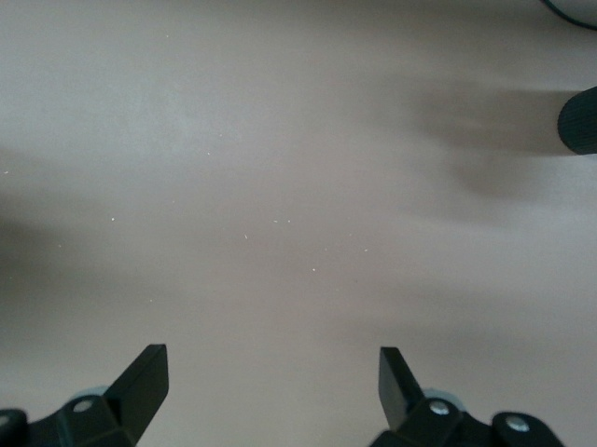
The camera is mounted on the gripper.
Where along the depth axis is the surface at column 218, row 382, counting from the camera? -> It's roughly 612 mm from the lens.
I need the actual distance from the surface at column 187, row 105 to the surface at column 565, row 130, not the on-screen one. -> The distance is about 574 mm.
How far is the surface at column 379, row 412 from where the picture was taken? -> It's 609 mm away.
Is the separation between the surface at column 152, row 76 and the camera under 200 mm? (Y/N) -> N
